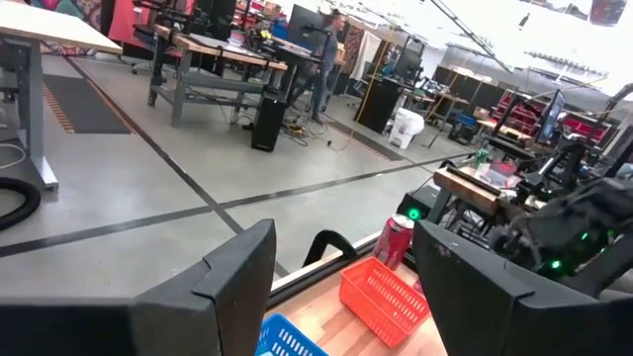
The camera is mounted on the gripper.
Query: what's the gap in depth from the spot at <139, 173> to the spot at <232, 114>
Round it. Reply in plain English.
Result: The spot at <232, 114> is more remote from the camera than the spot at <139, 173> by 178 centimetres.
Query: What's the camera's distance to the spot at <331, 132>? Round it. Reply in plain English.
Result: In this image, the depth of the spot at <331, 132> is roughly 518 centimetres.
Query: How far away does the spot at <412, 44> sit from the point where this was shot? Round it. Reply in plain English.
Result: The picture puts the spot at <412, 44> at a depth of 541 centimetres.
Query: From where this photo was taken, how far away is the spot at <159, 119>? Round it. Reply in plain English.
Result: In camera coordinates, the spot at <159, 119> has a depth of 337 centimetres.
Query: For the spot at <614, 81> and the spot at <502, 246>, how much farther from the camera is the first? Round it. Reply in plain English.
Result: Behind the spot at <502, 246>, at a greater camera distance, sits the spot at <614, 81>, by 382 centimetres.
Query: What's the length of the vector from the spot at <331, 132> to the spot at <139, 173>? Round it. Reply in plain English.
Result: The real-world distance between the spot at <331, 132> and the spot at <139, 173> is approximately 330 centimetres.
